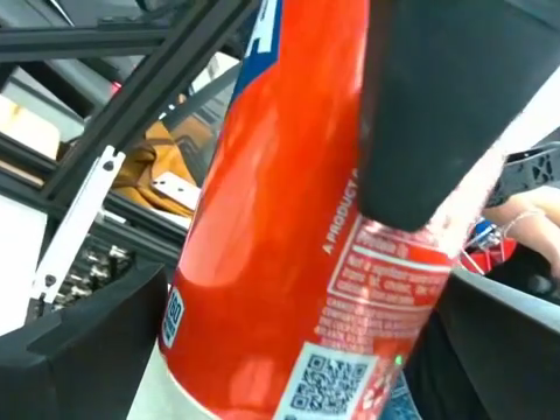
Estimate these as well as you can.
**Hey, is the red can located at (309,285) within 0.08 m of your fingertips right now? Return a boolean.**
true

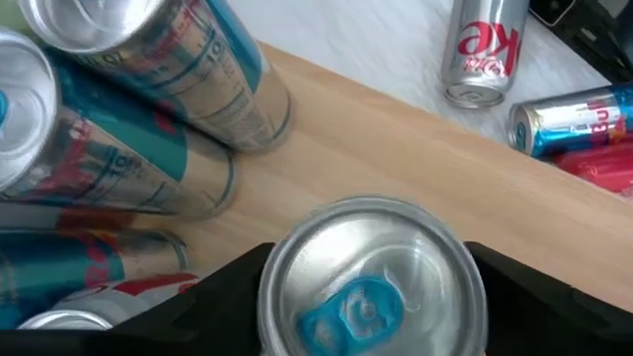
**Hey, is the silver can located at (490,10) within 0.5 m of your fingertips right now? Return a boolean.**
true

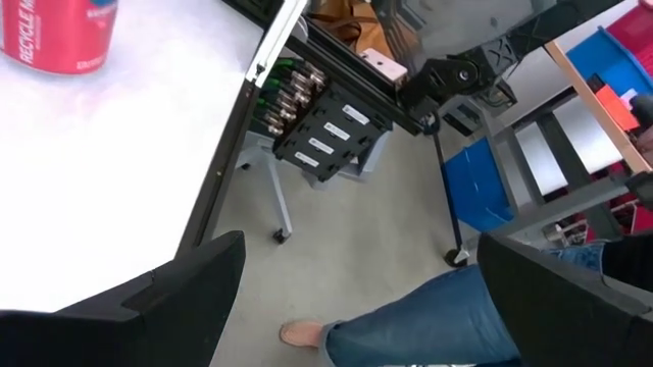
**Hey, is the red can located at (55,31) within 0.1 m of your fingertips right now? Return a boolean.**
false

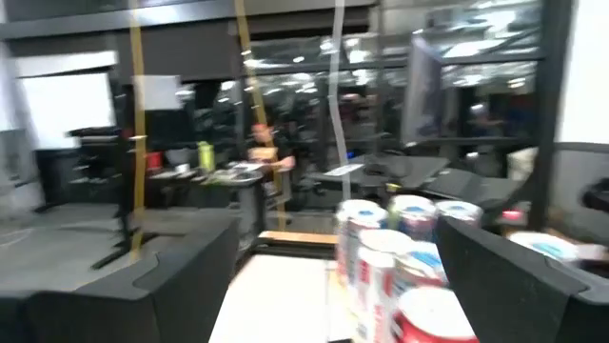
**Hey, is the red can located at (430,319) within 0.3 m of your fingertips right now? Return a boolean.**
true

